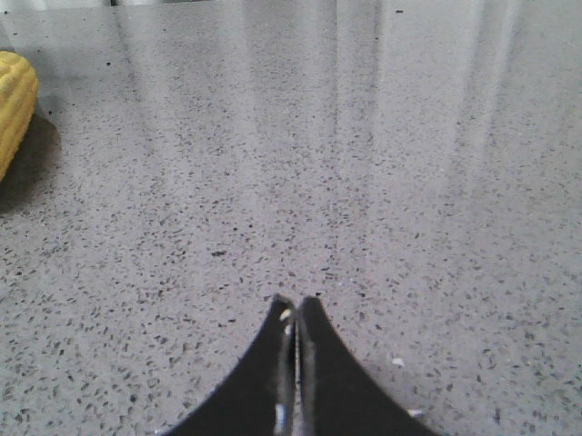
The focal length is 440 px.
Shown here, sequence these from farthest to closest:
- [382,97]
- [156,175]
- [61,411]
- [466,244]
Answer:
1. [382,97]
2. [156,175]
3. [466,244]
4. [61,411]

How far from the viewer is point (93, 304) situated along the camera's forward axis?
0.175 metres

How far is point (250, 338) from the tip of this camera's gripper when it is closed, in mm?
48

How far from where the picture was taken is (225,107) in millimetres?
319

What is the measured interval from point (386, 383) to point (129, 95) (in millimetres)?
290

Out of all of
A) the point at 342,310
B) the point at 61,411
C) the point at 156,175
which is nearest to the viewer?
the point at 61,411

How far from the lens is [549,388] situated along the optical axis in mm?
141

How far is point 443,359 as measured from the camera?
0.150m

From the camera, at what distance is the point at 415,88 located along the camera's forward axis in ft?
1.095

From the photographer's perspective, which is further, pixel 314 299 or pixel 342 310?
pixel 342 310

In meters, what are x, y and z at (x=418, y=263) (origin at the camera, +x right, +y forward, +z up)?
(0.052, 0.187, -0.023)

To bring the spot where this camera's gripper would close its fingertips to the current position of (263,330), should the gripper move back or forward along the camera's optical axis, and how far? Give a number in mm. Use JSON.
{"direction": "back", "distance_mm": 21}

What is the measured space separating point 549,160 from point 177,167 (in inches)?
8.19

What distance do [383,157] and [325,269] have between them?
98 mm

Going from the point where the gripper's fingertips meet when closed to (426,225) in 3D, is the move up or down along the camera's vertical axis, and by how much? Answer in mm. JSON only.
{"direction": "up", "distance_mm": 24}

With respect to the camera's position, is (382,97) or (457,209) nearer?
(457,209)

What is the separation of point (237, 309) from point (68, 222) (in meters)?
0.106

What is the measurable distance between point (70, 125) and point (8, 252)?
129 mm

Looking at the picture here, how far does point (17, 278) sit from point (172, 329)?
7.7 cm

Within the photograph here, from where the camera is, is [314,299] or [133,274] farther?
[133,274]

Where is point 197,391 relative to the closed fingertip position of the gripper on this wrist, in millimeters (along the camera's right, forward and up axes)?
(-32, 27, -27)

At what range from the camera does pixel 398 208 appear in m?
0.218

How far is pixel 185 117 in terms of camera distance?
0.309 m

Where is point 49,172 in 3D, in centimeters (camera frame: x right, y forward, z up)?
(-14.0, 25.6, 2.1)

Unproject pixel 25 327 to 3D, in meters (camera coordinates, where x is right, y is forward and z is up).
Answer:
(-0.101, 0.168, -0.044)

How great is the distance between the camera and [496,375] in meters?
0.145

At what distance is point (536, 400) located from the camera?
0.452 ft
